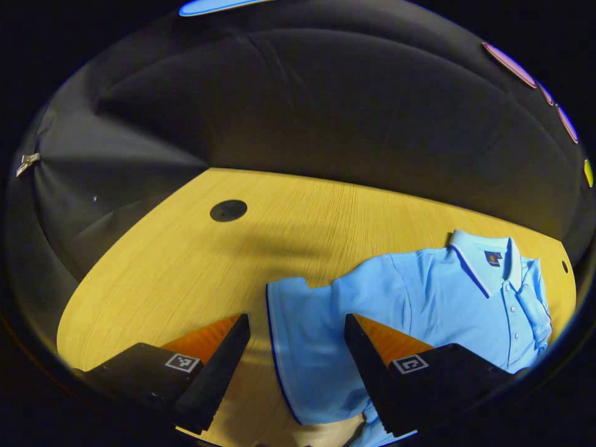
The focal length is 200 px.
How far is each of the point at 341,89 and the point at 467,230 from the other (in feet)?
0.923

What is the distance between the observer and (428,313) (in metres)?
0.137

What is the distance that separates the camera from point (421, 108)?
0.164 m

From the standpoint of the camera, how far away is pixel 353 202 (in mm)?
267

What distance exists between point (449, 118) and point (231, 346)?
33.0 cm

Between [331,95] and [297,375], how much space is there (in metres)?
0.308

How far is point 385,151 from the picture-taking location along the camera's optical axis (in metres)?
0.241

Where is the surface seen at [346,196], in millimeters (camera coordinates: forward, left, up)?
(278, -69, 44)

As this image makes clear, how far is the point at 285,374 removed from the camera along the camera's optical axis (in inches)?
4.05

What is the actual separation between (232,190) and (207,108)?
0.153 meters

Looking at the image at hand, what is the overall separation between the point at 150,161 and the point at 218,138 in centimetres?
16.7

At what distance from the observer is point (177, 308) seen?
0.431ft

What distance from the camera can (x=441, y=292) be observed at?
0.151m

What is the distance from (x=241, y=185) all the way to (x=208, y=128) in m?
0.126

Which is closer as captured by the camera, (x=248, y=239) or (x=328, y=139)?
(x=248, y=239)

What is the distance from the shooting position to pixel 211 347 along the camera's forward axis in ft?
0.286

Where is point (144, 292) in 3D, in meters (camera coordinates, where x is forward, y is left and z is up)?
(0.138, 0.146, -0.072)

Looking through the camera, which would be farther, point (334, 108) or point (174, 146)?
point (174, 146)

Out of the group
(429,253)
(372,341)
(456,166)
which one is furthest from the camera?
(456,166)

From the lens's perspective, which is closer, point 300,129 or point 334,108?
point 334,108

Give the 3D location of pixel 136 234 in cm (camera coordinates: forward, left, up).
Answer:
(20.1, 21.3, -1.5)

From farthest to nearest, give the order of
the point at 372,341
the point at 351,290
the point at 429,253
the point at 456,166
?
the point at 456,166
the point at 429,253
the point at 351,290
the point at 372,341

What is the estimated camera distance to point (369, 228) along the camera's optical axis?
0.221 m
